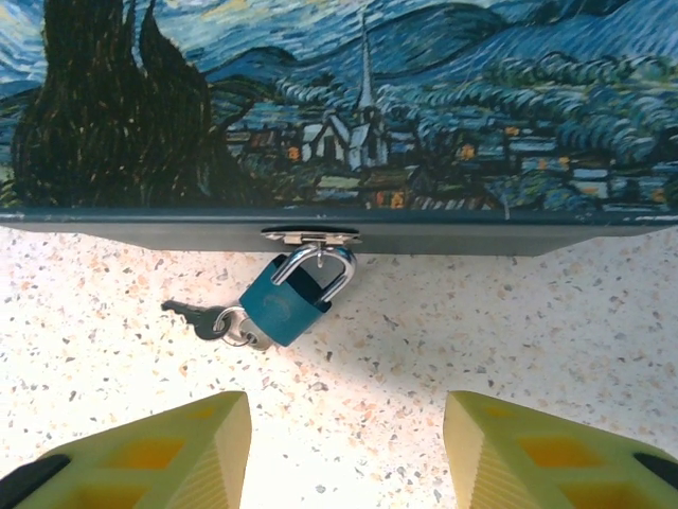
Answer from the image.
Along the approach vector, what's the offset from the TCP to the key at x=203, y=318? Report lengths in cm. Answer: 6.6
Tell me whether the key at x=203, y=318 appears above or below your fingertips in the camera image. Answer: Above.
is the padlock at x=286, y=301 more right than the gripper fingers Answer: No.
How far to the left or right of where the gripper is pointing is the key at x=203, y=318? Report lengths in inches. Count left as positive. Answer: 2.2
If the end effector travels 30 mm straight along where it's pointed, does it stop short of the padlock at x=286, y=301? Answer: Yes.
